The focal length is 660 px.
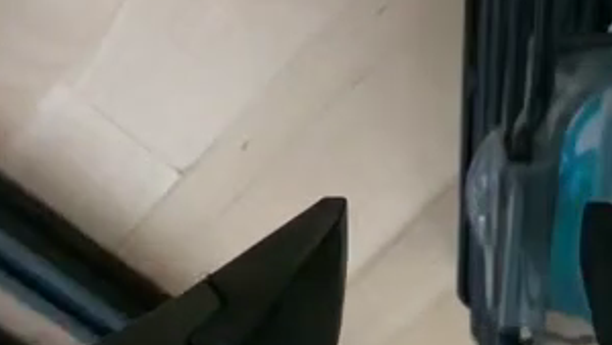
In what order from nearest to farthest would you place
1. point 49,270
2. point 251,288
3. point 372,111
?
point 251,288 < point 372,111 < point 49,270

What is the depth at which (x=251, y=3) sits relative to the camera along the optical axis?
18.9 centimetres

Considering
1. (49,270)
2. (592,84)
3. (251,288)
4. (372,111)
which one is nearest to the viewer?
(251,288)

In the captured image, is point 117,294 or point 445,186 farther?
point 117,294

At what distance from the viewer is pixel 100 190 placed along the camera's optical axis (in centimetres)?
22.7

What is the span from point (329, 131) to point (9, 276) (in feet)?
0.36

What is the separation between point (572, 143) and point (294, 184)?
116 millimetres

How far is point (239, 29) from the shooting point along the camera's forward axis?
0.19 meters

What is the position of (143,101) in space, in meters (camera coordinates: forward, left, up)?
(0.209, 0.049, 0.022)

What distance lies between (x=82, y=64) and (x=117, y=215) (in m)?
0.05

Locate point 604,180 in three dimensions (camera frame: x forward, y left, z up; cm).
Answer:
(11.3, -5.4, -0.2)

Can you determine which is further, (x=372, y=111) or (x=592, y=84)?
(x=372, y=111)

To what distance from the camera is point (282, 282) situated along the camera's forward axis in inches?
2.99

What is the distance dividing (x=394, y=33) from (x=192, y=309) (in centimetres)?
13.3

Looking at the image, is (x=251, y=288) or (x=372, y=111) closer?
(x=251, y=288)

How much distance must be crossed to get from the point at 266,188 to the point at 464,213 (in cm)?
6.4

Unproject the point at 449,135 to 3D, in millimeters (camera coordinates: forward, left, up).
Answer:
(199, -44, 11)

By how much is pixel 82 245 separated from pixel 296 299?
0.17 m

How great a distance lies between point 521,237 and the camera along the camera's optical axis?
12.1 cm

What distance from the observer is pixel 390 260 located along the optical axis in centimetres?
22.3

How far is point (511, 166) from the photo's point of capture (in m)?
0.12

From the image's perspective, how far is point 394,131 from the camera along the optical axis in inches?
7.91

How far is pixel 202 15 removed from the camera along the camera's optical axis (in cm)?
19.3
